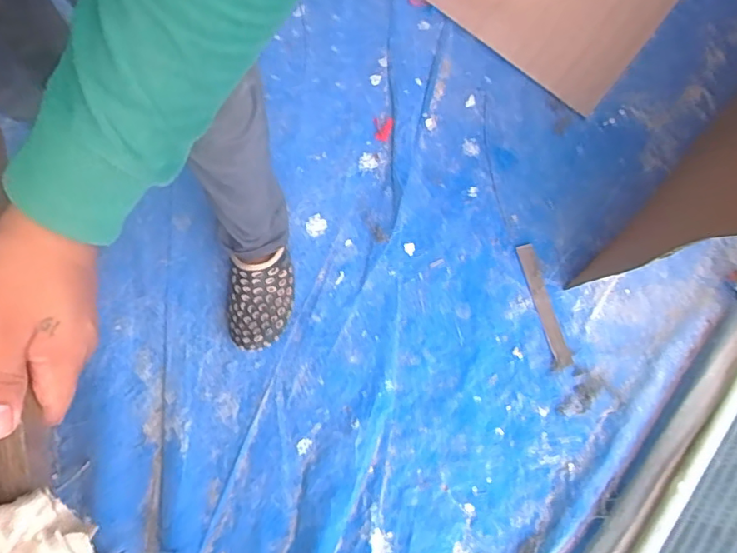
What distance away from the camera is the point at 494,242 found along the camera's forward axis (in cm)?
103.3

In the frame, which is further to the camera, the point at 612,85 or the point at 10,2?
the point at 612,85

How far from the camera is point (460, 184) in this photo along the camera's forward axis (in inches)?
42.75

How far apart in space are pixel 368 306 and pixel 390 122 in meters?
0.388

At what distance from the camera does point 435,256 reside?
1.026 metres

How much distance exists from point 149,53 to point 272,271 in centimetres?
69.7

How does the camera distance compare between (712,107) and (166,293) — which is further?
(712,107)

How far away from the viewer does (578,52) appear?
1123mm

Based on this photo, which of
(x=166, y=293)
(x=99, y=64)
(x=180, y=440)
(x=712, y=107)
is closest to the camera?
(x=99, y=64)

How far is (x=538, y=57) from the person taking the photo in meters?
1.152

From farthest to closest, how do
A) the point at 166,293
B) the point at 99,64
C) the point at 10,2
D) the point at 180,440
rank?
the point at 166,293, the point at 180,440, the point at 10,2, the point at 99,64

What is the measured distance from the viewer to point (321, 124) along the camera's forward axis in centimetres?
114.2

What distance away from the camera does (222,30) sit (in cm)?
29.5

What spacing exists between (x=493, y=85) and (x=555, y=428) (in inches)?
27.72

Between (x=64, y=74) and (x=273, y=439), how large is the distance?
73.9 centimetres

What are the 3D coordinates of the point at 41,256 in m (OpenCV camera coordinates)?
(-0.178, -0.011, 0.311)

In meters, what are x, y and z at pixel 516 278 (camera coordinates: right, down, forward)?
(0.273, 0.004, 1.006)

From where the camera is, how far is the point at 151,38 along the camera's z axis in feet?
0.939

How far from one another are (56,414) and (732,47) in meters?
1.395

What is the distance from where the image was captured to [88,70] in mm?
296

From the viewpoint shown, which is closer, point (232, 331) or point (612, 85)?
point (232, 331)

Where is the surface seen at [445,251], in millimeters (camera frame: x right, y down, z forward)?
(145, -48, 1035)

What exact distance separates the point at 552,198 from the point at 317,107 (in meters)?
0.511
